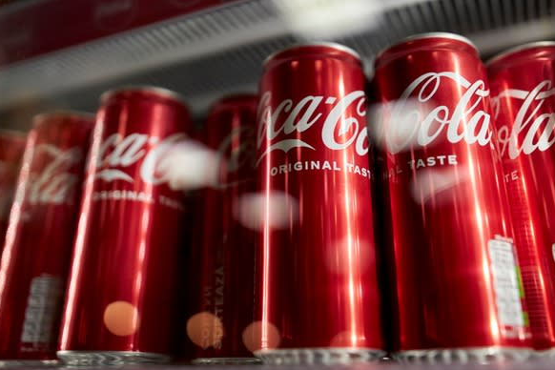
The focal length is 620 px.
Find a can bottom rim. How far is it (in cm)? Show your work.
Location: (464, 356)
Edge pixels: (394, 358), (533, 354)
Apparent size = √((533 - 394)² + (358 - 354)²) = 139 px
True size ≈ 5.8 cm
Depth = focal length × true size / apparent size = 620 × 5.8 / 139 = 25.9 cm
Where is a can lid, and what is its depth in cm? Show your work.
Location: (428, 35)
Edge pixels: (378, 51), (472, 41)
Apparent size = √((472 - 378)² + (51 - 41)²) = 95 px
True size ≈ 4.7 cm
Depth = focal length × true size / apparent size = 620 × 4.7 / 95 = 30.7 cm
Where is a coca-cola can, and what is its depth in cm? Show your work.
Location: (445, 207)
Edge pixels: (422, 35), (468, 359)
Apparent size = √((468 - 422)² + (359 - 35)²) = 327 px
True size ≈ 14.8 cm
Depth = focal length × true size / apparent size = 620 × 14.8 / 327 = 28.1 cm
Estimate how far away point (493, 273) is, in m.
0.268
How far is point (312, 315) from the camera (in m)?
0.268
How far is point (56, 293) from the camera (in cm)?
35.3
